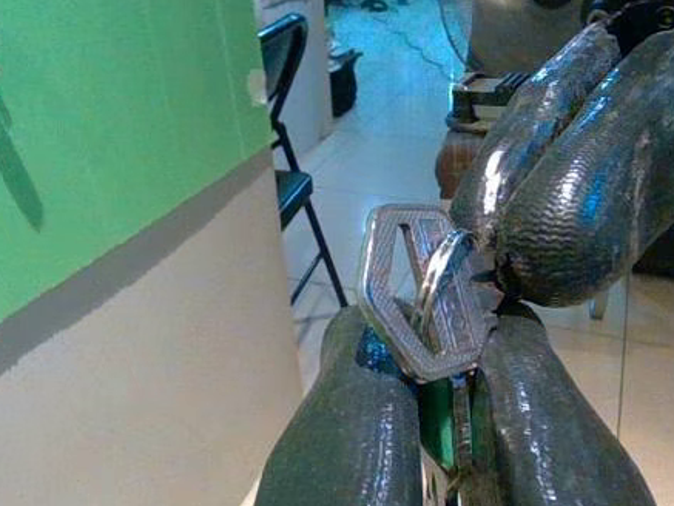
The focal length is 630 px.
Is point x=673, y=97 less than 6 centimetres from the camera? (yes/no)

No

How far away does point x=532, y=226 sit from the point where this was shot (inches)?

Maybe 3.4 inches.

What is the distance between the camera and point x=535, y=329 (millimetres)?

80 millimetres or so.

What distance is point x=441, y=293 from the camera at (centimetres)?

Roughly 8.1 centimetres.

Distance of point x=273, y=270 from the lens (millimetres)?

I'd say 933 millimetres.

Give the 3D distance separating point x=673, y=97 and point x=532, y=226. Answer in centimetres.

They're about 3.5 centimetres apart.

